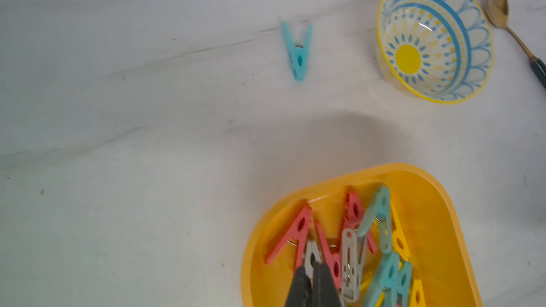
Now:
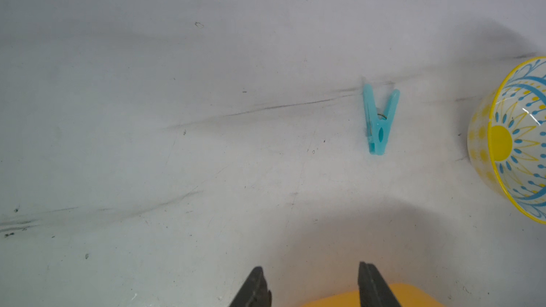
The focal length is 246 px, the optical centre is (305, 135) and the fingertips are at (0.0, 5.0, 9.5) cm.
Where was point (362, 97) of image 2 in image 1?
[281, 34]
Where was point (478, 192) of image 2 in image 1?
[399, 104]
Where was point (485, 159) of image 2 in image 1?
[397, 74]
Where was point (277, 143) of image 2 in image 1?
[209, 80]
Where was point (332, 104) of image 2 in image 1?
[256, 43]
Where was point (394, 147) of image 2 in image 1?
[316, 73]
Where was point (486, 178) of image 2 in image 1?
[403, 90]
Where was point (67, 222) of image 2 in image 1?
[21, 164]
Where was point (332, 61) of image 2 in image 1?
[251, 7]
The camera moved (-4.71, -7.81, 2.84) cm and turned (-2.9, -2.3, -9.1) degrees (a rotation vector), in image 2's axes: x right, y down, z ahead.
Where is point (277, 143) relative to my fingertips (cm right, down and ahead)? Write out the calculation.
In image 1: (209, 80)
Lens distortion: small
Corrected for the turn = (209, 80) rotated by (2.9, 2.3, 9.1) degrees = (230, 54)
Disparity in y = 54 − 143 = -89 px
Pixels from centre = 54 − 135 = -81 px
Depth = (focal length × move down − pixels from centre × move ahead) ÷ disparity = (246 × (-7.81) − (-81) × 2.84) ÷ (-89) = (-1921.26 − (-230.04)) ÷ (-89) = -1691.22 ÷ (-89) = 19.0 cm
Right of the camera = (x − centre x) × depth ÷ focal length = (277 − 305) × 19.0 ÷ 246 = -2.2 cm
Down from the camera = (y − centre y) × depth ÷ focal length = (143 − 135) × 19.0 ÷ 246 = 0.6 cm
From the fingertips = (right, down, depth) − fingertips = (-2.2, 0.6, 19.0) − (0.0, 5.0, 9.5) = (-2.2, -4.4, 9.5) cm
Between the fingers? no
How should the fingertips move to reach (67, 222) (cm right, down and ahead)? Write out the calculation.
In image 1: (21, 164)
Lens distortion: small
Corrected for the turn = (21, 164) rotated by (2.9, 2.3, 9.1) degrees = (43, 108)
Disparity in y = 108 − 222 = -114 px
Pixels from centre = 108 − 135 = -27 px
Depth = (focal length × move down − pixels from centre × move ahead) ÷ disparity = (246 × (-7.81) − (-27) × 2.84) ÷ (-114) = (-1921.26 − (-76.68)) ÷ (-114) = -1844.58 ÷ (-114) = 16.2 cm
Right of the camera ≈ -15.7 cm
Down from the camera ≈ 5.3 cm
From the fingertips = (right, down, depth) − fingertips = (-15.7, 5.3, 16.2) − (0.0, 5.0, 9.5) = (-15.7, 0.3, 6.7) cm
Between the fingers? no
